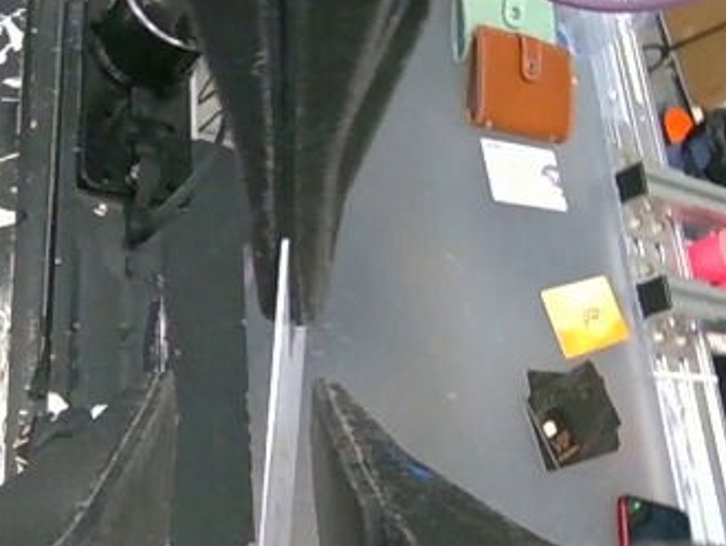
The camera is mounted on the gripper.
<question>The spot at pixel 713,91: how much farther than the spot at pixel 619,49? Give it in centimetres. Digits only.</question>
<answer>158.0</answer>
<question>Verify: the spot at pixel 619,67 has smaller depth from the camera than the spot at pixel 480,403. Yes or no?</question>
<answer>No.</answer>
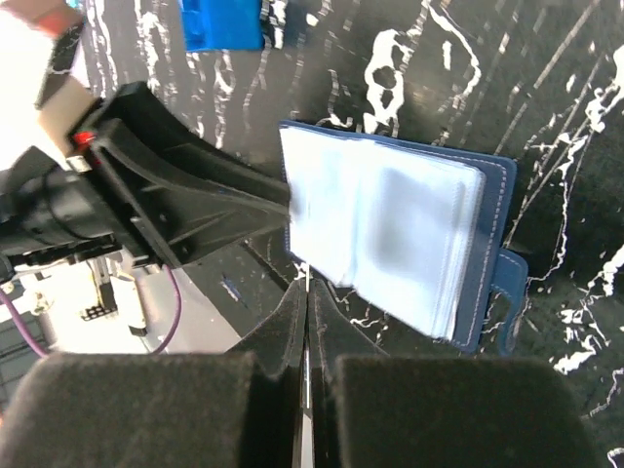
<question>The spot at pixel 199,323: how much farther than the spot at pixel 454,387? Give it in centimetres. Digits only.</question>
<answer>50.8</answer>
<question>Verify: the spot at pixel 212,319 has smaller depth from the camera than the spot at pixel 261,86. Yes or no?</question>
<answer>No.</answer>
